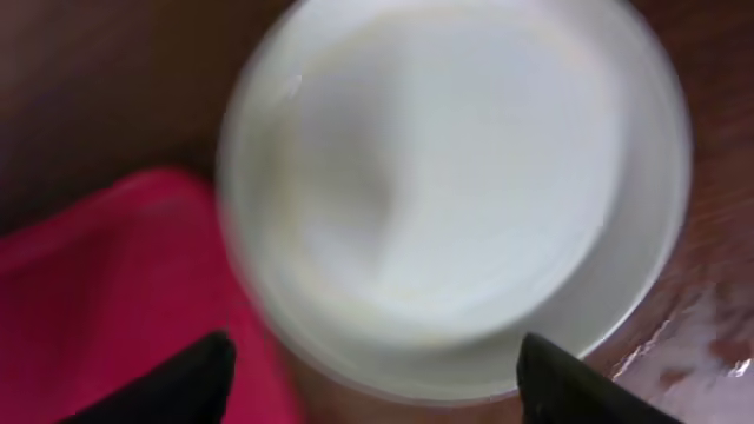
### Align with the white plate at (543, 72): left or right?
right

### Along the direction of approach, how far does the white plate lie ahead of the tips (mm)?
107

### Using the camera on the wrist, should the hand be nudged up or down to point right at the white plate?
up

